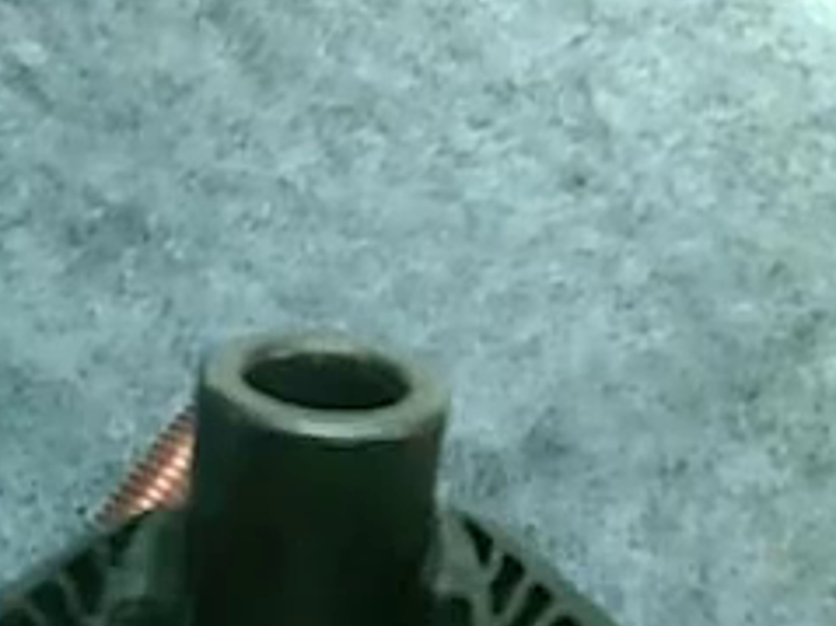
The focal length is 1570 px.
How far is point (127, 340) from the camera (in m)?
0.20
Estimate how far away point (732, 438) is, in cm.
19.4
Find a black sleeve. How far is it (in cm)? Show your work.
Location: (316, 470)
Endpoints: (182, 582), (426, 606)
Size in the image = sqrt((426 - 182)**2 + (606 - 582)**2) = 245 px
Actual size ~ 1.9 cm
Depth = focal length * actual size / size in the image = 1570 * 1.9 / 245 = 12.2 cm
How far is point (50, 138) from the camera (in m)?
0.20
